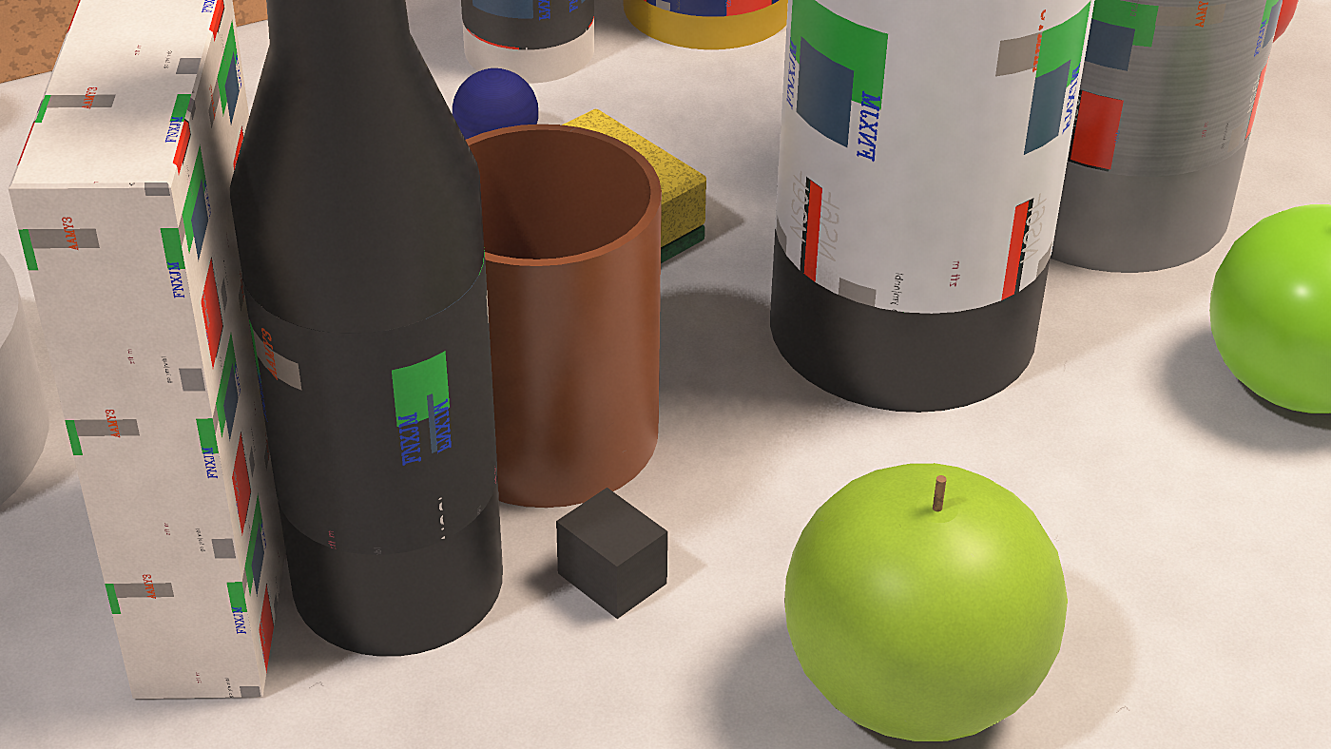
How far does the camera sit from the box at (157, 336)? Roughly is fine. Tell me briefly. About 459 mm.
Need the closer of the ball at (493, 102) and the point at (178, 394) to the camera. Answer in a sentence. It's the point at (178, 394).
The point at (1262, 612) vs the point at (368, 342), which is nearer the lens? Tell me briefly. The point at (368, 342).
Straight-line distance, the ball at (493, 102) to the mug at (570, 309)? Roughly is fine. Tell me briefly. Close to 186 mm.
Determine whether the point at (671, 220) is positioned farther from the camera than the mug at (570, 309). Yes.
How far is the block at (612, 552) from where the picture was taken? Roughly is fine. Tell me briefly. Looks like 556 mm.
